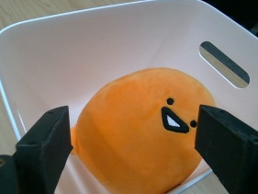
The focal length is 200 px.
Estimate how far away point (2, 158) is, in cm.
6.6
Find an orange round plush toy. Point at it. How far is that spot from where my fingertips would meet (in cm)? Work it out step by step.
Where the fingertips would meet: at (132, 115), depth ~ 11.2 cm
Orange round plush toy: at (138, 135), depth ~ 16.7 cm
Ahead = object depth - fingertip depth = 16.7 - 11.2 = 5.5 cm
Right of the fingertips ~ 0.9 cm
Down from the fingertips ~ 2.0 cm
Distance = sqrt(ahead**2 + right**2 + down**2) = sqrt(5.5**2 + 0.9**2 + 2.0**2) = 5.9 cm
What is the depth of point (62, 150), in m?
0.09
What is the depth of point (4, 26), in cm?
39.2
